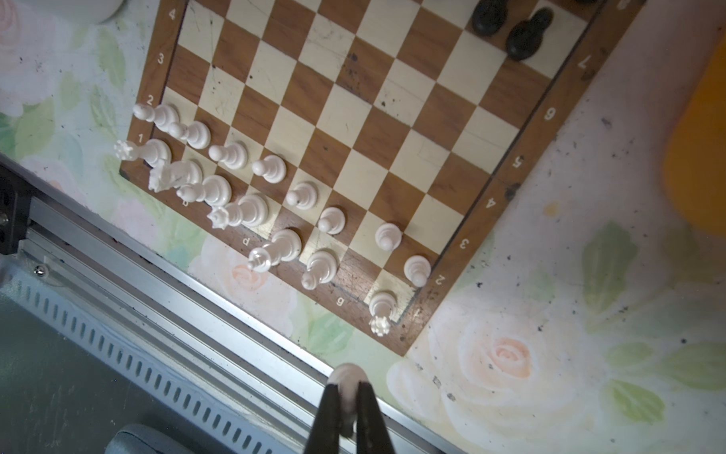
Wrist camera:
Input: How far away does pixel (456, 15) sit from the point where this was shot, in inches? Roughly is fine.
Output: Roughly 6 in.
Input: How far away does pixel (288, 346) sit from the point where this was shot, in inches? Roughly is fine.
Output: Roughly 8 in.
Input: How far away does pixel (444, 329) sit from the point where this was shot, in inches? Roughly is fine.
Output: Roughly 7 in.
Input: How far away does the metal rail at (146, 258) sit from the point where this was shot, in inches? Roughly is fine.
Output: Roughly 9 in.
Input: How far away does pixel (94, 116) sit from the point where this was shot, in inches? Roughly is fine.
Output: Roughly 8 in.
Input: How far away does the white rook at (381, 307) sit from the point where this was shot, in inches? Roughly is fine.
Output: Roughly 6 in.
